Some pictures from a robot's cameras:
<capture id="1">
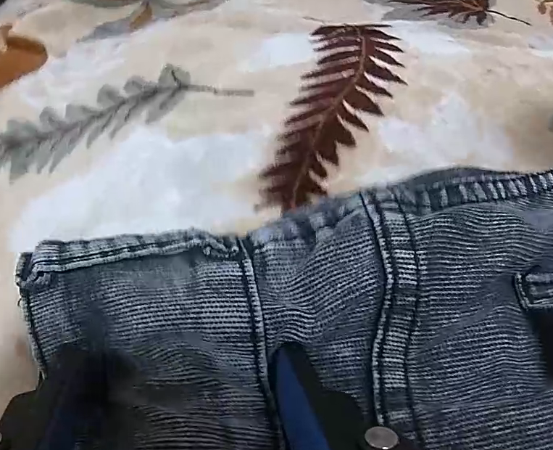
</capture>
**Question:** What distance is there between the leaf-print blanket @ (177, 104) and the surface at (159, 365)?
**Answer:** 15.5 centimeters

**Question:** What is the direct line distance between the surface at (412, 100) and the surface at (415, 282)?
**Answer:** 14.4 centimeters

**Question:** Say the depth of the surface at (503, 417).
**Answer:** 10.7 centimeters

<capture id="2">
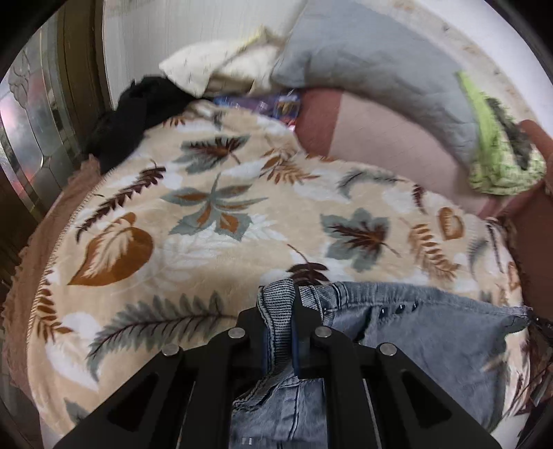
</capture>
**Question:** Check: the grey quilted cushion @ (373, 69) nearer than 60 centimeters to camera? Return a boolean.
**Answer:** true

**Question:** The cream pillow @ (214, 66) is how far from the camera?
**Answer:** 36.3 centimeters

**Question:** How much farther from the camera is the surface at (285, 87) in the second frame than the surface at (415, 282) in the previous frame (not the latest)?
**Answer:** 29.5 centimeters

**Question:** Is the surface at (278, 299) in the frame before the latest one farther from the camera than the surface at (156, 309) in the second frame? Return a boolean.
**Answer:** false

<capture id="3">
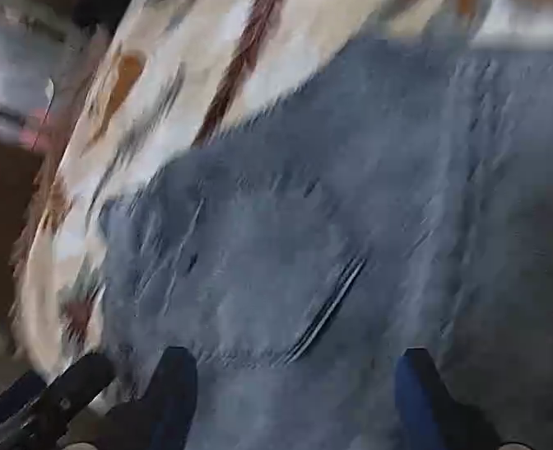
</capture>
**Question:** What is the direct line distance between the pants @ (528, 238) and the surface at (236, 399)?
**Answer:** 15.8 centimeters

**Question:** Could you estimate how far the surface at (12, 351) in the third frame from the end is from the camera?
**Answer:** 12.6 centimeters

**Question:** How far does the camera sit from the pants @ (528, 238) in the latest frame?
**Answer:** 15.9 centimeters

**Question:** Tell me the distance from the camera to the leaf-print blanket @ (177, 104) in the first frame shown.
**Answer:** 22.7 centimeters

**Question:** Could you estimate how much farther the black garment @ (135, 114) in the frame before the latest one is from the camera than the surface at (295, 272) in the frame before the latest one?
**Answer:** 6.1 centimeters

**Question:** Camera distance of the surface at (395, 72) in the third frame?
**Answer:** 23.9 centimeters

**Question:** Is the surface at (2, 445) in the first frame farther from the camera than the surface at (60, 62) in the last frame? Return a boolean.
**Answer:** false

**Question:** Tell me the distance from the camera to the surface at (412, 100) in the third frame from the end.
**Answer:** 23.1 centimeters

